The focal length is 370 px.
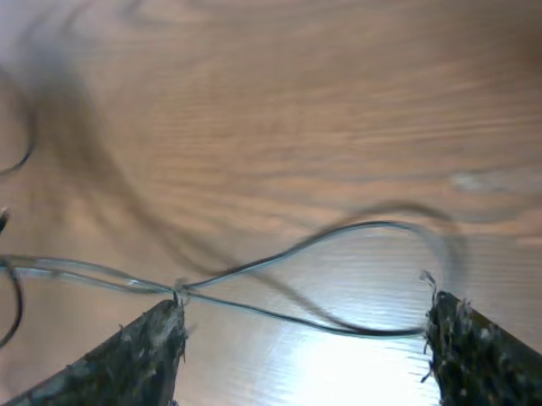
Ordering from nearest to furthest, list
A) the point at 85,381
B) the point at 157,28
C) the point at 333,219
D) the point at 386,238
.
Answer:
the point at 85,381 < the point at 386,238 < the point at 333,219 < the point at 157,28

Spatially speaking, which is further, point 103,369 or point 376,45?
point 376,45

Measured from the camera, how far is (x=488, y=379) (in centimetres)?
6.5

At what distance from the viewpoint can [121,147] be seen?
1.401 ft

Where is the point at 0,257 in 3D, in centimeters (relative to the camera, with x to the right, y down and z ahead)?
(-37.7, 7.7, 53.4)

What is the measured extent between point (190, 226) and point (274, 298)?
0.116m

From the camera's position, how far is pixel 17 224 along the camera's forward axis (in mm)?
518

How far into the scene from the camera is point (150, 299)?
40.2 centimetres

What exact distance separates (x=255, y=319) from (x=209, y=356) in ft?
0.224

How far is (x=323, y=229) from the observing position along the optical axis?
311mm

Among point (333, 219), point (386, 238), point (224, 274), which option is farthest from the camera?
point (224, 274)

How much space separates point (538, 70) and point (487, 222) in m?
0.111

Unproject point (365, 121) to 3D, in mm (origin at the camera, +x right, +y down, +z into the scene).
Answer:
(77, -67, 295)

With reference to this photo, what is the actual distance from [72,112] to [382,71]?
1.246ft

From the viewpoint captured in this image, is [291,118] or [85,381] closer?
[85,381]

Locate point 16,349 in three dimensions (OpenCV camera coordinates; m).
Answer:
(-0.341, 0.197, 0.513)

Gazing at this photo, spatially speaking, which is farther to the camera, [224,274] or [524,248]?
[224,274]

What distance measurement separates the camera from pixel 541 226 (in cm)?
23.6

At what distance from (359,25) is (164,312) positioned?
0.957ft

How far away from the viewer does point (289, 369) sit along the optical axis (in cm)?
32.3

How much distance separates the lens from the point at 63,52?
0.479 m

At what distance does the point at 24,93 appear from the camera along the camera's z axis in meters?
0.518

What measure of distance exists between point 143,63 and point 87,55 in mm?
97
